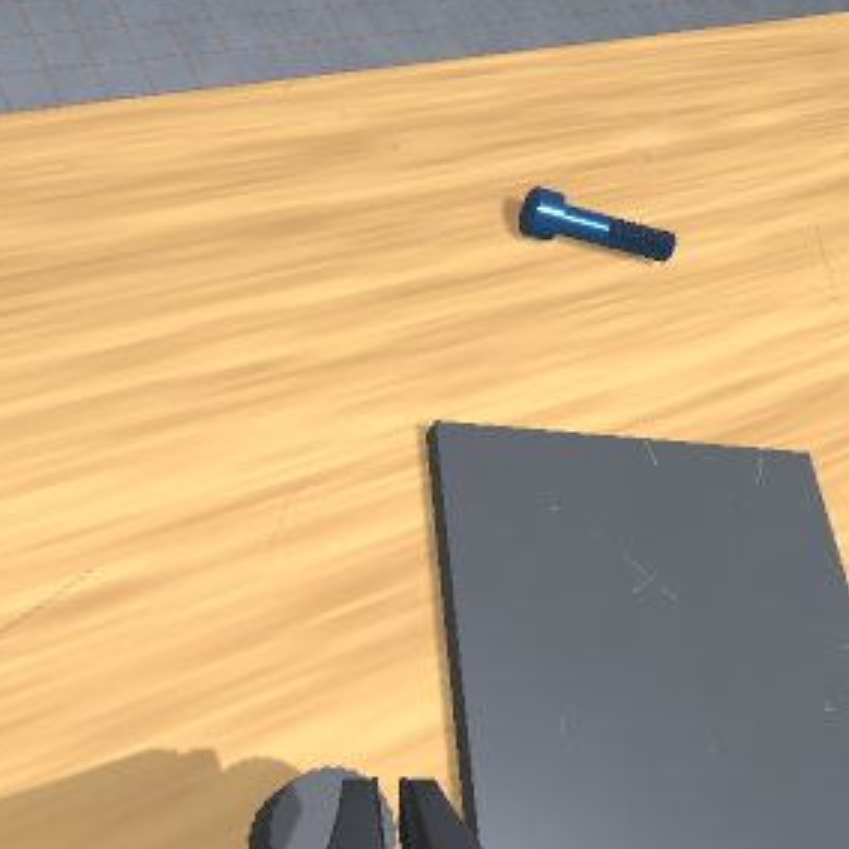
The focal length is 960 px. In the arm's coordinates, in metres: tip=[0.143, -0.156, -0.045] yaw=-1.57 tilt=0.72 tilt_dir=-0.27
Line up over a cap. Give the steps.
Cap: pixel (301, 835)
Going straight down, the gripper lands at: (334, 825)
Error right in the picture ≈ -0.006 m
Error up in the picture ≈ -0.002 m
Picture right, in the arm's axes = (cos(yaw), sin(yaw)) = (cos(-1.57), sin(-1.57)) = (0.001, -1.000)
Picture up, in the arm's axes = (-sin(yaw), cos(yaw)) = (1.000, 0.001)
Move = error right × picture right + error up × picture up = -0.006 × (0.001, -1.000) + (-0.002) × (1.000, 0.001) = (-0.002, 0.006) m
Goal = tip + move = (0.143, -0.156) + (-0.002, 0.006) = (0.141, -0.150) m
Length of the move = √((-0.002)² + 0.006²) = 0.006 m
Lined up before moving (within 0.02 m)? 0.006 < 0.02, so yes
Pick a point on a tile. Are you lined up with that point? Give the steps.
Tile: pixel (661, 673)
Going straight down, the gripper lands at: (334, 825)
Error right in the picture ≈ 0.070 m
Error up in the picture ≈ 0.031 m
Picture right, in the arm's axes = (cos(yaw), sin(yaw)) = (cos(-1.57), sin(-1.57)) = (0.001, -1.000)
Picture up, in the arm's axes = (-sin(yaw), cos(yaw)) = (1.000, 0.001)
Move = error right × picture right + error up × picture up = 0.070 × (0.001, -1.000) + 0.031 × (1.000, 0.001) = (0.031, -0.070) m
Goal = tip + move = (0.143, -0.156) + (0.031, -0.070) = (0.174, -0.226) m
Length of the move = √(0.031² + (-0.070)²) = 0.077 m
Lined up (within 0.02 m)? 0.077 ≥ 0.02, so no
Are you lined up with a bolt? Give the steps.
Bolt: pixel (589, 229)
Going straight down, the gripper lands at: (334, 825)
Error right in the picture ≈ 0.067 m
Error up in the picture ≈ 0.142 m
Picture right, in the arm's axes = (cos(yaw), sin(yaw)) = (cos(-1.57), sin(-1.57)) = (0.001, -1.000)
Picture up, in the arm's axes = (-sin(yaw), cos(yaw)) = (1.000, 0.001)
Move = error right × picture right + error up × picture up = 0.067 × (0.001, -1.000) + 0.142 × (1.000, 0.001) = (0.142, -0.067) m
Goal = tip + move = (0.143, -0.156) + (0.142, -0.067) = (0.285, -0.223) m
Length of the move = √(0.142² + (-0.067)²) = 0.157 m
Lined up (within 0.02 m)? 0.157 ≥ 0.02, so no
